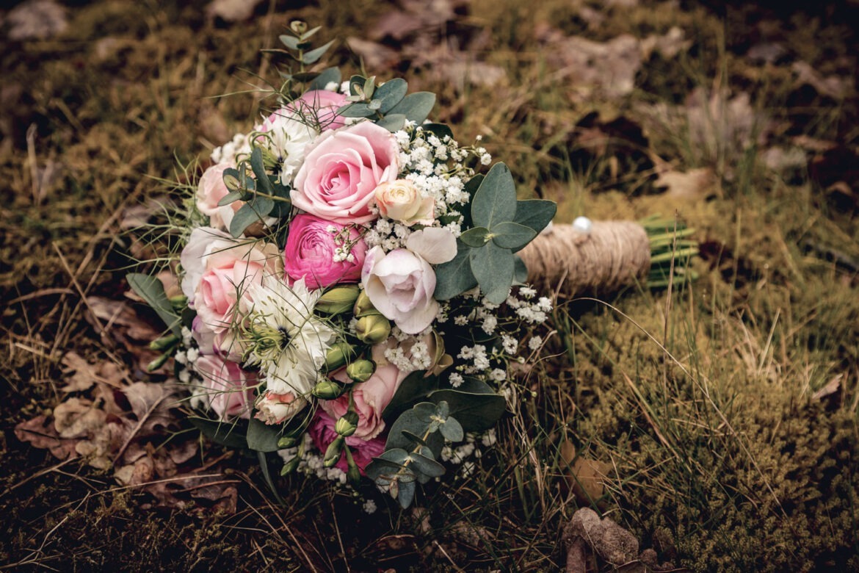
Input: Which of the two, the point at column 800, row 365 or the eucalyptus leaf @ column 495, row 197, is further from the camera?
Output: The point at column 800, row 365 is the farther one.
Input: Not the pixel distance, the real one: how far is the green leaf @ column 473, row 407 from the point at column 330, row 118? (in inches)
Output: approx 8.1 inches
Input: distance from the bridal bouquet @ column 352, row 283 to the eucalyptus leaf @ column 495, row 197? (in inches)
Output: Roughly 4.0 inches.
